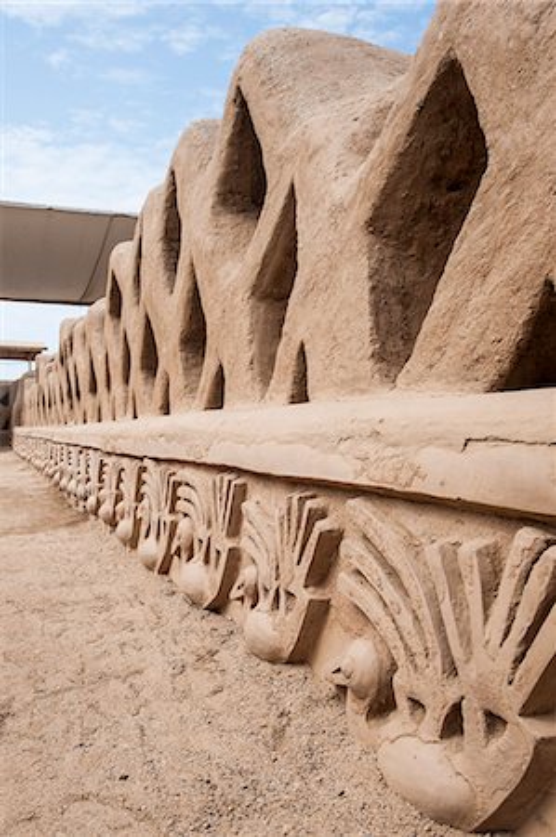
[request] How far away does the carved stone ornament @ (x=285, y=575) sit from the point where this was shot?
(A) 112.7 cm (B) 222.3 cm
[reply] (B) 222.3 cm
